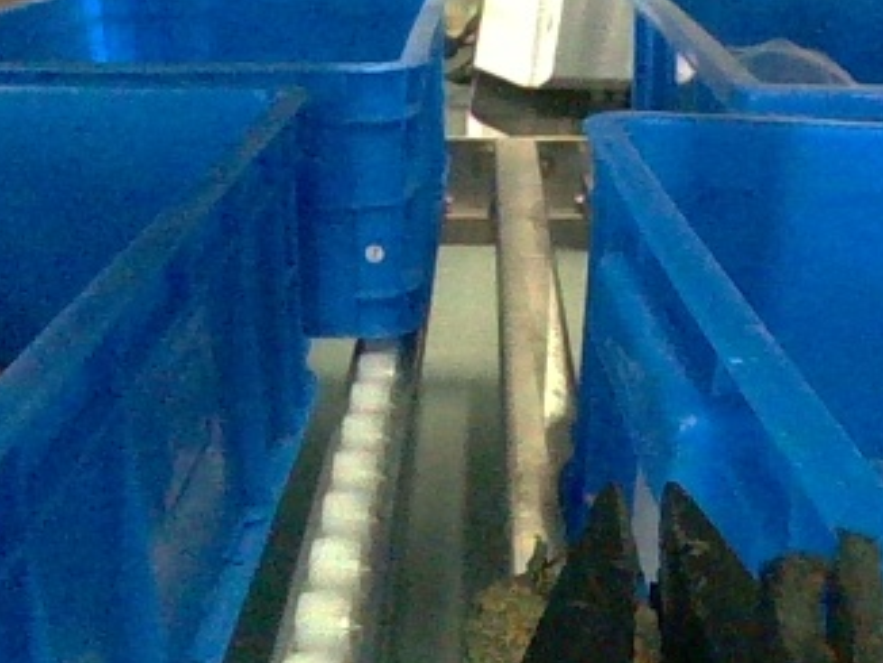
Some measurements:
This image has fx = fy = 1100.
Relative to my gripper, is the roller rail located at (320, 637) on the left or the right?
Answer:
The roller rail located at (320, 637)? left.
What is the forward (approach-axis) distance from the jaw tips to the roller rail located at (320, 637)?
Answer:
21.8 cm ahead.
